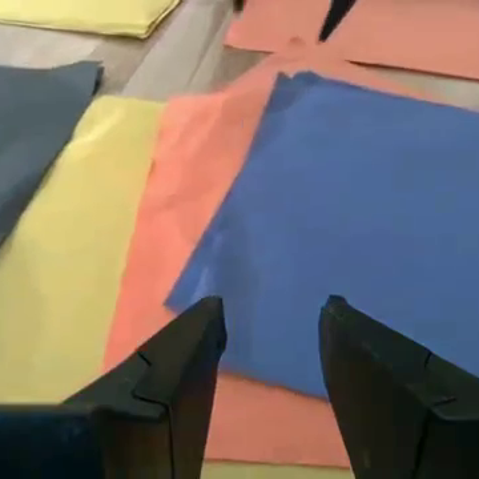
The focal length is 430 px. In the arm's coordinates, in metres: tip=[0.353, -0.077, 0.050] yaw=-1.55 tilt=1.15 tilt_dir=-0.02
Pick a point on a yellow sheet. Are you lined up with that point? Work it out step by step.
Yellow sheet: at (16, 351)
Going straight down, the gripper lands at: (242, 417)
Gap right in the picture ≈ -0.086 m
Gap up in the picture ≈ 0.023 m
Picture right, in the arm's axes = (cos(yaw), sin(yaw)) = (cos(-1.55), sin(-1.55)) = (0.021, -1.000)
Picture up, in the arm's axes = (-sin(yaw), cos(yaw)) = (1.000, 0.021)
Move = gap right × picture right + gap up × picture up = -0.086 × (0.021, -1.000) + 0.023 × (1.000, 0.021) = (0.021, 0.086) m
New position = tip + move = (0.353, -0.077) + (0.021, 0.086) = (0.374, 0.009) m
Distance to move = √(0.021² + 0.086²) = 0.089 m
Lined up (within 0.02 m)? 0.089 ≥ 0.02, so no
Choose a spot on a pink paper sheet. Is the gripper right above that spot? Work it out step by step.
Pink paper sheet: at (273, 426)
Going straight down, the gripper lands at: (242, 417)
Gap right in the picture ≈ 0.011 m
Gap up in the picture ≈ -0.002 m
Picture right, in the arm's axes = (cos(yaw), sin(yaw)) = (cos(-1.55), sin(-1.55)) = (0.021, -1.000)
Picture up, in the arm's axes = (-sin(yaw), cos(yaw)) = (1.000, 0.021)
Move = gap right × picture right + gap up × picture up = 0.011 × (0.021, -1.000) + (-0.002) × (1.000, 0.021) = (-0.002, -0.011) m
New position = tip + move = (0.353, -0.077) + (-0.002, -0.011) = (0.351, -0.088) m
Distance to move = √((-0.002)² + (-0.011)²) = 0.011 m
Lined up (within 0.02 m)? 0.011 < 0.02, so yes
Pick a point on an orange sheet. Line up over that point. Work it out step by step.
Orange sheet: at (469, 39)
Going straight down, the gripper lands at: (242, 417)
Gap right in the picture ≈ 0.218 m
Gap up in the picture ≈ 0.348 m
Picture right, in the arm's axes = (cos(yaw), sin(yaw)) = (cos(-1.55), sin(-1.55)) = (0.021, -1.000)
Picture up, in the arm's axes = (-sin(yaw), cos(yaw)) = (1.000, 0.021)
Move = gap right × picture right + gap up × picture up = 0.218 × (0.021, -1.000) + 0.348 × (1.000, 0.021) = (0.353, -0.211) m
New position = tip + move = (0.353, -0.077) + (0.353, -0.211) = (0.706, -0.288) m
Distance to move = √(0.353² + (-0.211)²) = 0.411 m
Lined up to begin with (within 0.02 m)? 0.411 ≥ 0.02, so no
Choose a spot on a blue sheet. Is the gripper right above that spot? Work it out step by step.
Blue sheet: at (449, 213)
Going straight down, the gripper lands at: (242, 417)
Gap right in the picture ≈ 0.112 m
Gap up in the picture ≈ 0.109 m
Picture right, in the arm's axes = (cos(yaw), sin(yaw)) = (cos(-1.55), sin(-1.55)) = (0.021, -1.000)
Picture up, in the arm's axes = (-sin(yaw), cos(yaw)) = (1.000, 0.021)
Move = gap right × picture right + gap up × picture up = 0.112 × (0.021, -1.000) + 0.109 × (1.000, 0.021) = (0.111, -0.110) m
New position = tip + move = (0.353, -0.077) + (0.111, -0.110) = (0.464, -0.187) m
Distance to move = √(0.111² + (-0.110)²) = 0.156 m
Lined up (within 0.02 m)? 0.156 ≥ 0.02, so no
